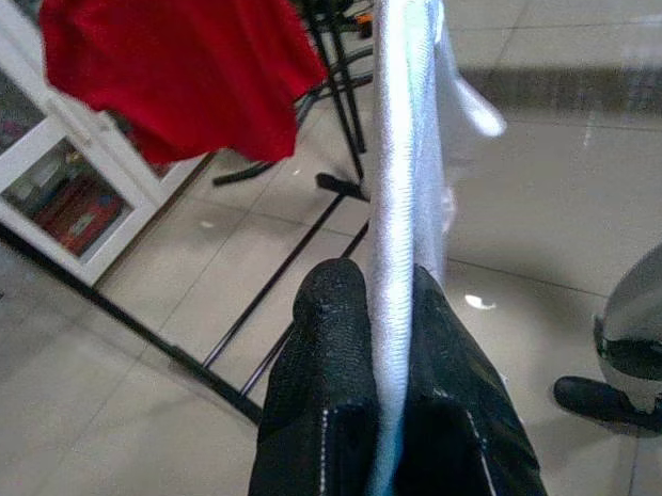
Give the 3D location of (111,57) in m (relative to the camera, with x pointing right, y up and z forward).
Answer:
(-0.352, 0.307, 0.697)

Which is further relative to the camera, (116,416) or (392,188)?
(116,416)

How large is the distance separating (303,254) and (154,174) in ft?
1.838

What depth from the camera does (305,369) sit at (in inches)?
2.41

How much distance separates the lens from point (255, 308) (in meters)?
1.090

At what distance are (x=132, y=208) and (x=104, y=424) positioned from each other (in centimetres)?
60.7

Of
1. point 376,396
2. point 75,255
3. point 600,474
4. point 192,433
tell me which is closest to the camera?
point 376,396

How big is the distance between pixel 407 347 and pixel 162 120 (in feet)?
2.668

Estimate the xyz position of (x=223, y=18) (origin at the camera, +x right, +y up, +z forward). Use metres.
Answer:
(-0.174, 0.374, 0.705)

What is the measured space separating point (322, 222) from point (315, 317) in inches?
45.23

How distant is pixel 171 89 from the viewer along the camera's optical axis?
0.753 metres

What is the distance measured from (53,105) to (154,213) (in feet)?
1.459

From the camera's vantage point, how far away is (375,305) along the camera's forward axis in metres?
0.065

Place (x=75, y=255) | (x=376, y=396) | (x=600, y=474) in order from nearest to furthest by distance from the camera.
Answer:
1. (x=376, y=396)
2. (x=600, y=474)
3. (x=75, y=255)

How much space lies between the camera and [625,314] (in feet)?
1.570

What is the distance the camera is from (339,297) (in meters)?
0.068

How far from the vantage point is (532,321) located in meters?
0.890

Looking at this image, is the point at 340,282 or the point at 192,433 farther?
the point at 192,433

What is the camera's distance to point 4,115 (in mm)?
1038

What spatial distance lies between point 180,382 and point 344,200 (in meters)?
0.641

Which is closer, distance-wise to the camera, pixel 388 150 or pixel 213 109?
pixel 388 150

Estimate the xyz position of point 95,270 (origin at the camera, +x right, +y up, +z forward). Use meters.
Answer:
(-0.667, -0.064, 1.235)

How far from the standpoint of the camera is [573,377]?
78.7 cm
